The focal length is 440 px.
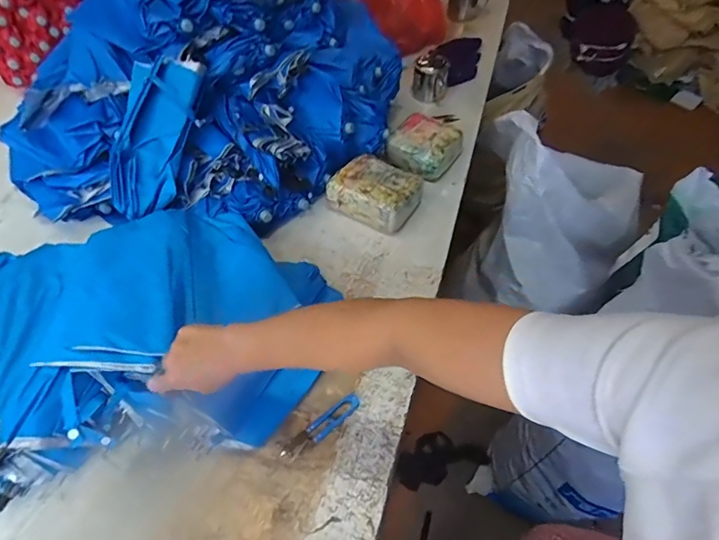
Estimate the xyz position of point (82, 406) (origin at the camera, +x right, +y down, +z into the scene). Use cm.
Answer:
(-35.3, 17.3, 55.4)

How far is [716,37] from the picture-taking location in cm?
156.7

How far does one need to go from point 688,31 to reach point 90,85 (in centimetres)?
196.7

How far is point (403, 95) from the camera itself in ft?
3.527

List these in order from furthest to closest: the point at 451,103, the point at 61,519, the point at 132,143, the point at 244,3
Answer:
1. the point at 451,103
2. the point at 244,3
3. the point at 132,143
4. the point at 61,519

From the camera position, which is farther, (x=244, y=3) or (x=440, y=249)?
(x=244, y=3)

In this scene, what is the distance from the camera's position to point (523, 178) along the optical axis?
867 mm

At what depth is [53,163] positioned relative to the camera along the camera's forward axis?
815mm

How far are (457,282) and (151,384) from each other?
1074mm

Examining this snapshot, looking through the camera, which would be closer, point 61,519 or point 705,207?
point 61,519

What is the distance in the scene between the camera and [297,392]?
24.32 inches

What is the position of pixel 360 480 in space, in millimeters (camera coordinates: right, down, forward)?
(1, 263, 544)

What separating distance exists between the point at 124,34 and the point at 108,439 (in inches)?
28.43

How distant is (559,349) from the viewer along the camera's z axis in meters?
0.268

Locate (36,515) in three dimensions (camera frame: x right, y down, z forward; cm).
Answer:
(-39.4, 29.9, 53.1)

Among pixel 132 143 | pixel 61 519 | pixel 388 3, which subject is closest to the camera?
pixel 61 519

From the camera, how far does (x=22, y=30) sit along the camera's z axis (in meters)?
1.043

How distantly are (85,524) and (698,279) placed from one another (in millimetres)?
896

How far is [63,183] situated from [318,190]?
46.6cm

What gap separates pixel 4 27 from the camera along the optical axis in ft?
3.359

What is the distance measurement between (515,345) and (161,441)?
1.586ft

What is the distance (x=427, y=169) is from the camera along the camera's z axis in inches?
33.64
